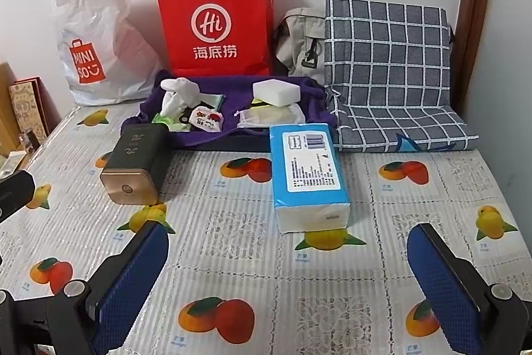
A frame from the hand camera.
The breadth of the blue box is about 9 centimeters.
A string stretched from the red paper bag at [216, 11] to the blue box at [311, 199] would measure 43 centimeters.
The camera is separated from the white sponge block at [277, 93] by 53 centimeters.
